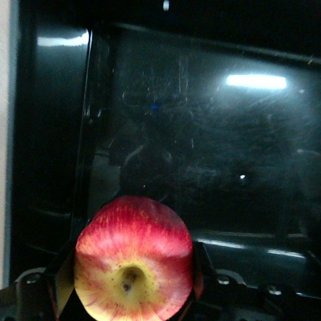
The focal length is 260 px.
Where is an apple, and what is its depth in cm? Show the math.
Location: (133, 257)
Endpoints: (75, 258), (192, 258)
Size in pixels = 192 - 75 = 117 px
Actual size ~ 6.1 cm
Depth = focal length * actual size / size in pixels = 260 * 6.1 / 117 = 13.6 cm
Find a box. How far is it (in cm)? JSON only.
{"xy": [49, 133], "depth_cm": 16.7}
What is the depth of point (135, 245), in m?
0.128
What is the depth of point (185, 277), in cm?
13.3
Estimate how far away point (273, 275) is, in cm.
25.4
